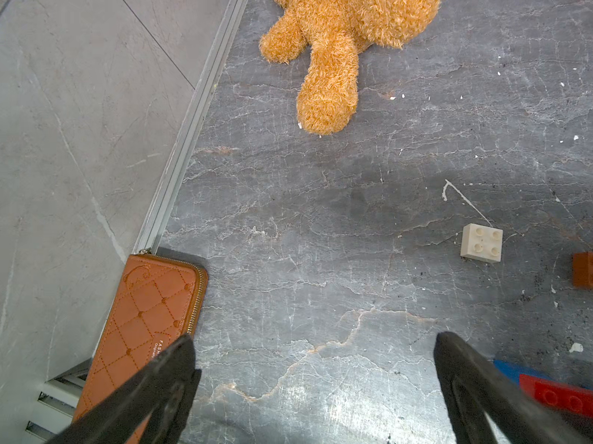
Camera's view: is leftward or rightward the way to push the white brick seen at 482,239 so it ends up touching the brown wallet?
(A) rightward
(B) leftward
(B) leftward
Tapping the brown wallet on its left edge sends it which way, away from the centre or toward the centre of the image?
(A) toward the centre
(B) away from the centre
(A) toward the centre
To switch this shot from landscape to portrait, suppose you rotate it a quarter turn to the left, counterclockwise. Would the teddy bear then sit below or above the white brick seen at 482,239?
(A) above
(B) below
(B) below
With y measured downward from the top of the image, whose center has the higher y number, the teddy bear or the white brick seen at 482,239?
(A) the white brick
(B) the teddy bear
(A) the white brick
